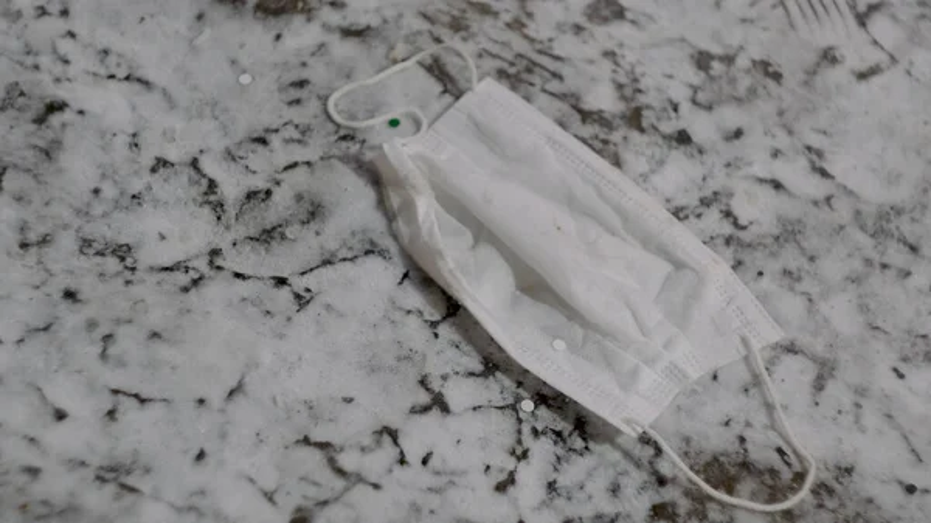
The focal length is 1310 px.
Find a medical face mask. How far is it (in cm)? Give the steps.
Location: (570, 259)
Edge pixels: (356, 83), (812, 469)
Size in the image = √((812 − 356)² + (469 − 83)²) = 597 px
Physical size ≈ 24.3 cm
Distance = focal length × physical size / size in the image = 1310 × 24.3 / 597 = 53.3 cm
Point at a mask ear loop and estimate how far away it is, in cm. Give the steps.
Location: (782, 433)
Edge pixels: (677, 466), (801, 444)
Size in the image = √((801 − 677)² + (466 − 444)²) = 126 px
Physical size ≈ 5.1 cm
Distance = focal length × physical size / size in the image = 1310 × 5.1 / 126 = 53.0 cm
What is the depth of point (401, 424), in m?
0.510
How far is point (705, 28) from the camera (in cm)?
63.7
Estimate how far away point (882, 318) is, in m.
0.562
